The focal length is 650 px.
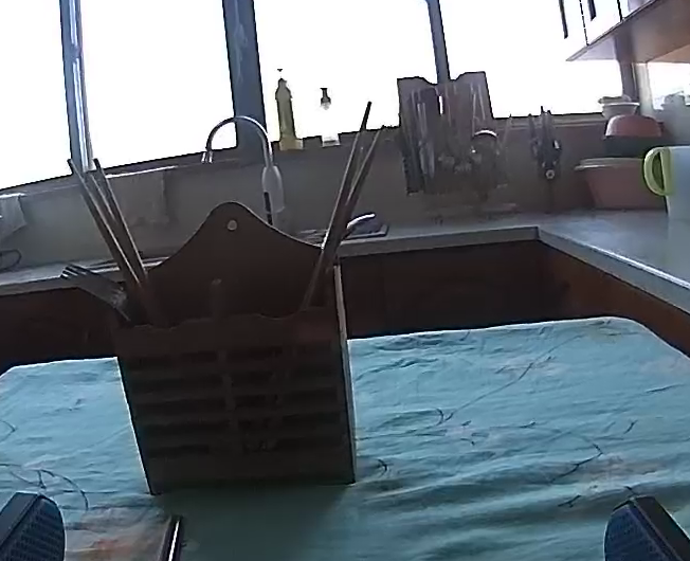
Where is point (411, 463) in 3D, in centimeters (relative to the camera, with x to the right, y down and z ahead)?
(4.5, 12.1, 42.2)

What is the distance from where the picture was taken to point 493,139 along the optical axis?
172.2 centimetres

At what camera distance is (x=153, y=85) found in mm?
2201

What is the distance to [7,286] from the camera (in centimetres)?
154.7

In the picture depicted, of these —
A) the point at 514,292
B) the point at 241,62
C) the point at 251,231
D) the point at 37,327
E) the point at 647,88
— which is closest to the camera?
the point at 251,231

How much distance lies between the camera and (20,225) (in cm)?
208.7

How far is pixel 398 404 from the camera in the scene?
543mm

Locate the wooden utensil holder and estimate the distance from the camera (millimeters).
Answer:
(238, 384), 401 millimeters

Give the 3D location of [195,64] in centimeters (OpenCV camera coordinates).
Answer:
(-52.5, -76.9, 217.9)

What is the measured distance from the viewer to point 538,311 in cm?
143.7

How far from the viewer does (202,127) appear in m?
2.201

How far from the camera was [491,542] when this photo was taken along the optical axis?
1.026 feet

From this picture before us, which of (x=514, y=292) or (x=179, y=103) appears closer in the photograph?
(x=514, y=292)

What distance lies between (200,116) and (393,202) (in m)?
0.780

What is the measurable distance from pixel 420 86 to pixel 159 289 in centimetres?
156.3

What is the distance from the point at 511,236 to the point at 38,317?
1.184 m

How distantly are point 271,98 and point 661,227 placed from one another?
1.407 meters
